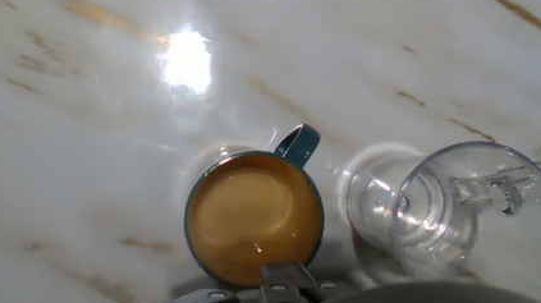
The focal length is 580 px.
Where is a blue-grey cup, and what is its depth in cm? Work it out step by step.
Pixel: (252, 215)
Endpoints: (188, 245), (316, 189)
Apparent size = sqrt((316 - 188)**2 + (245 - 189)**2) = 140 px
Actual size ~ 8.2 cm
Depth = focal length * actual size / apparent size = 580 * 8.2 / 140 = 34.0 cm
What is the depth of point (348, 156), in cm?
44.2
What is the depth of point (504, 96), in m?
0.438
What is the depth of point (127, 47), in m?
0.445
